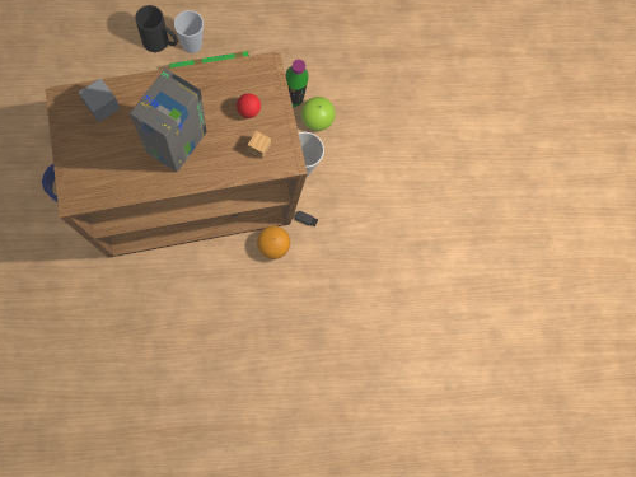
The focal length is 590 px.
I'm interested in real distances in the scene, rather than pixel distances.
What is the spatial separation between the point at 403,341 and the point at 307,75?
63.7 cm

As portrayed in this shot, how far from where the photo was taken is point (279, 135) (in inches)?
40.42

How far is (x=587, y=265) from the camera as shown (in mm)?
1448

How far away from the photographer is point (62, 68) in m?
1.391

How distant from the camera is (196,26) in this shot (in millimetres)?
1406

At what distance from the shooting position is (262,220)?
1359mm

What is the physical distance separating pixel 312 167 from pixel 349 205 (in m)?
0.153

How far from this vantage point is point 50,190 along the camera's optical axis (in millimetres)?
1297

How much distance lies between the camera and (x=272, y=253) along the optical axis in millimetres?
1301

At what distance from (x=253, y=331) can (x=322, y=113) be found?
0.521m

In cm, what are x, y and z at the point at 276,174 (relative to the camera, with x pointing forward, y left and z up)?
(101.1, 7.1, 11.0)

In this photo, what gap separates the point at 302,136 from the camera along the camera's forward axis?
1.325 m

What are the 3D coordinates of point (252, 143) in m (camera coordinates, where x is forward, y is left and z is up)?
(0.987, 0.111, 0.161)

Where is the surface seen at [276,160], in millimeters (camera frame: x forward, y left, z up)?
(1016, 72, 134)

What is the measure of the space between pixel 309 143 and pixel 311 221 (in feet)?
0.595

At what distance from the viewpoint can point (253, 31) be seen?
1475 mm
